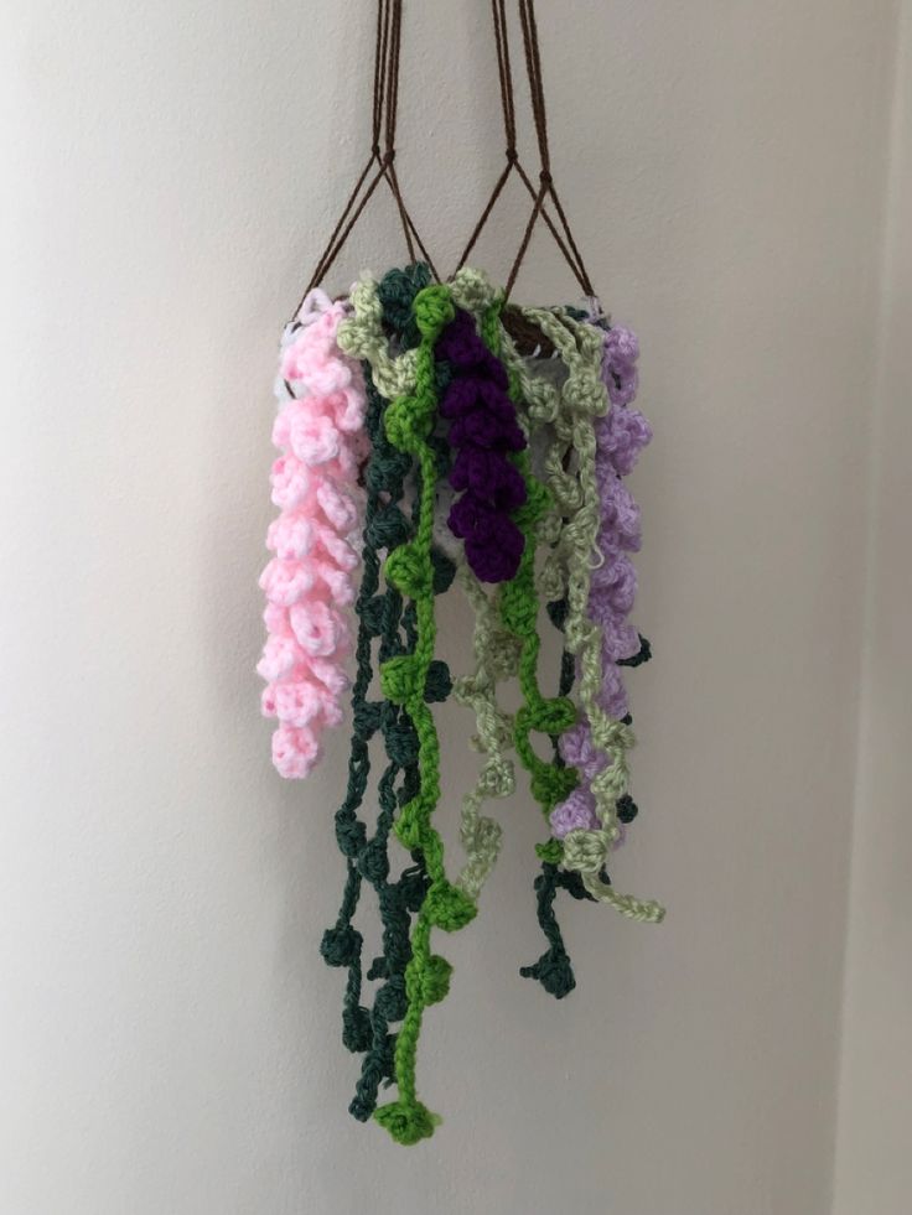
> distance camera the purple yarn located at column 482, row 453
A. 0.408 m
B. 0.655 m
B. 0.655 m
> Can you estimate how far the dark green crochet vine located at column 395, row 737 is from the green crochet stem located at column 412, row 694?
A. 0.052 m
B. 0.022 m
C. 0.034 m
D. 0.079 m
B. 0.022 m
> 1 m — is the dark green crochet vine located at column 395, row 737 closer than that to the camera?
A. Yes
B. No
A. Yes
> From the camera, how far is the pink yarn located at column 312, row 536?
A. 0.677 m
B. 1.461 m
A. 0.677 m
